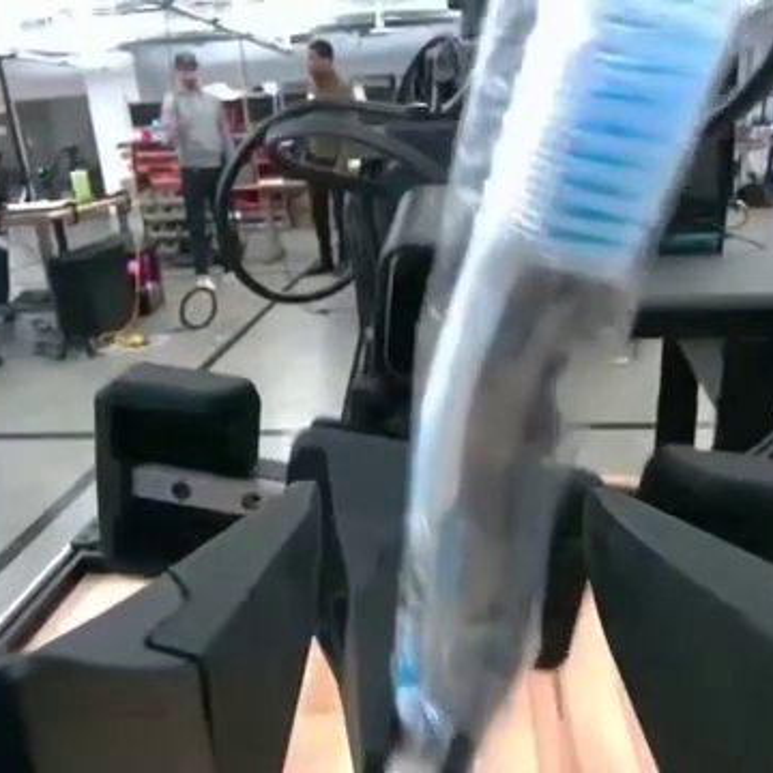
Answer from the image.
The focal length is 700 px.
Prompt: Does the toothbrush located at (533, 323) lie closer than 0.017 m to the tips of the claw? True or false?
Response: False

